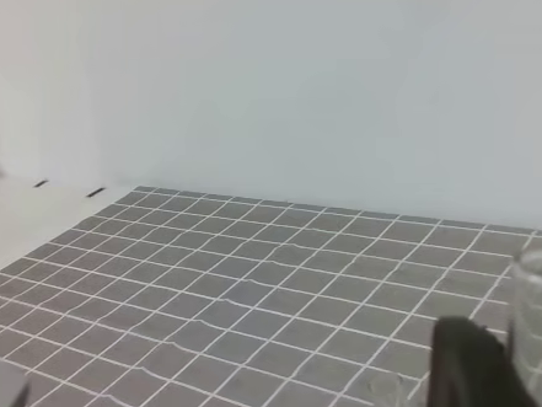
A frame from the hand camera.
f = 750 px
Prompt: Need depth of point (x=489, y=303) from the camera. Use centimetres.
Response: Around 62.9 centimetres.

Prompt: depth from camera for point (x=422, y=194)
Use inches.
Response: Around 31.3 inches.

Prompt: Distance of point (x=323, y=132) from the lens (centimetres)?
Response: Around 82.7 centimetres.

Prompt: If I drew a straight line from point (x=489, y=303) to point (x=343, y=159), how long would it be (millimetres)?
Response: Around 261 millimetres.

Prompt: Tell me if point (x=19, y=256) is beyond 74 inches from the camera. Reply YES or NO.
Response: NO.

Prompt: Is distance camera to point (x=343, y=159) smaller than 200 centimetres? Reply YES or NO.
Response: YES.

